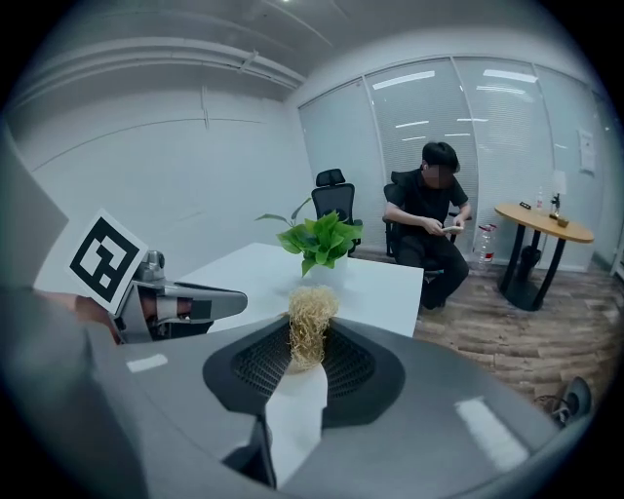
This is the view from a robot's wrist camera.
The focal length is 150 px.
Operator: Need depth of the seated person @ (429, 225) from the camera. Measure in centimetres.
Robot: 71.5 centimetres.
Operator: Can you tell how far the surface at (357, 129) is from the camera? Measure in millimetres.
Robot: 1538 millimetres.
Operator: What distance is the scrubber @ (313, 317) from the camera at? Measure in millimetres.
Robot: 90 millimetres.
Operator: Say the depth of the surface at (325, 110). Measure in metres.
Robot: 1.662 metres.
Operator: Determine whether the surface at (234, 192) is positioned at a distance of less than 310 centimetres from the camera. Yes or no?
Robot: Yes.
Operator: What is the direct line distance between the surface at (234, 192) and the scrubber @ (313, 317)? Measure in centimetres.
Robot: 185.2 centimetres.
